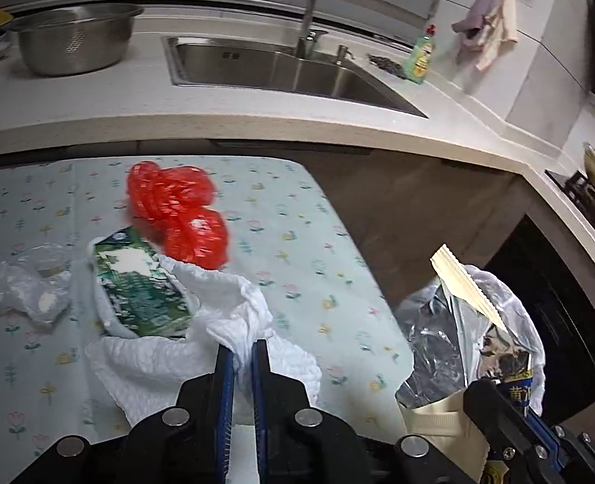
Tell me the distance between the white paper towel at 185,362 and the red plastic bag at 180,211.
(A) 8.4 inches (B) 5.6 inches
(A)
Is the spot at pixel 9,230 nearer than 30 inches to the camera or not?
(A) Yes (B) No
(A)
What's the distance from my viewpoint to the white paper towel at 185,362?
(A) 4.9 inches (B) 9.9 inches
(A)
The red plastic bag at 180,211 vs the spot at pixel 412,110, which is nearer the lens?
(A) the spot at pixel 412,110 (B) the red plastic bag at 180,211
(B)
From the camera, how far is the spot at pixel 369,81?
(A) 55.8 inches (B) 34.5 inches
(B)
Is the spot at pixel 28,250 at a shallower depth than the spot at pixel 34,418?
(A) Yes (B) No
(B)
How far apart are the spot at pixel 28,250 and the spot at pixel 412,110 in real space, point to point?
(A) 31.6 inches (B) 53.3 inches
(A)
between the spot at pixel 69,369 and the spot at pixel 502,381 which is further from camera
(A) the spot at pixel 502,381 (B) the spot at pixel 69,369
(B)
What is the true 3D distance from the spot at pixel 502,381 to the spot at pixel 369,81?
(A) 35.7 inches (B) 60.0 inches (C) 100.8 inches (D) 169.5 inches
(A)
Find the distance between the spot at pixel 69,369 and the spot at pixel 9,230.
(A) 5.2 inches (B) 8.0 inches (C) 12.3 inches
(B)
